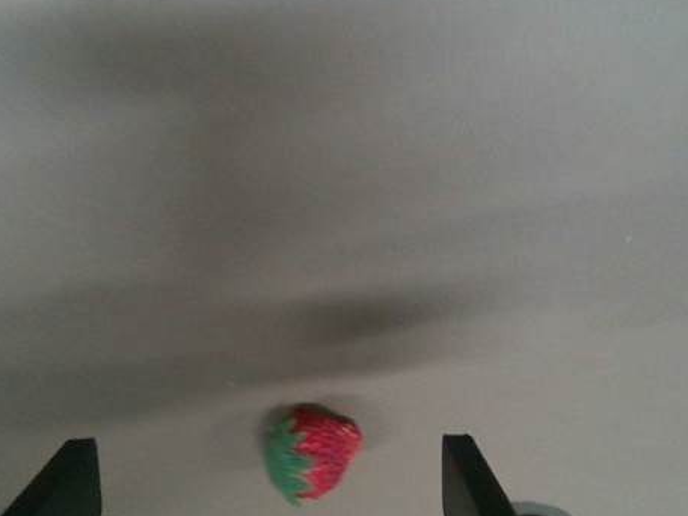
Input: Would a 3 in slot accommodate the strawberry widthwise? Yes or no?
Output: yes
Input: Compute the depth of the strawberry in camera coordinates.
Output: As far as I can tell, the strawberry is 8.2 in from the camera.
